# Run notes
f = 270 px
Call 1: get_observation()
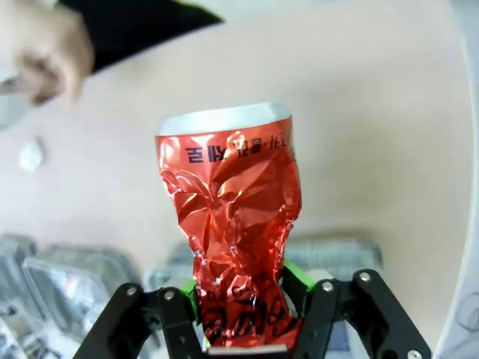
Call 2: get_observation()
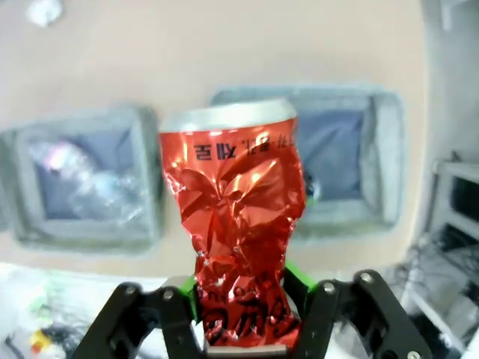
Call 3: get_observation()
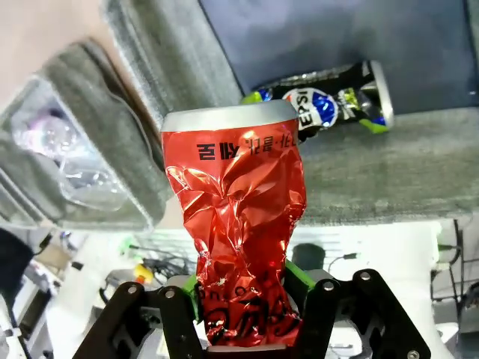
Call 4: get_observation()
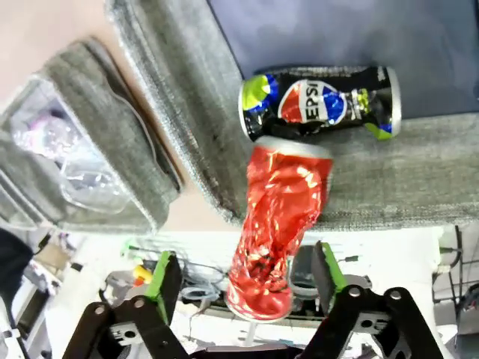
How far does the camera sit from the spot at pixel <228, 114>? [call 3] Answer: About 3.7 inches
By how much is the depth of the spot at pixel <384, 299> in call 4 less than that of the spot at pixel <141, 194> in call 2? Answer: 13.2 inches
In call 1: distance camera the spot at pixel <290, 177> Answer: About 4.1 inches
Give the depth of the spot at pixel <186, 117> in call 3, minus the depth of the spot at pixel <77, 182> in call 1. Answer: -12.6 inches
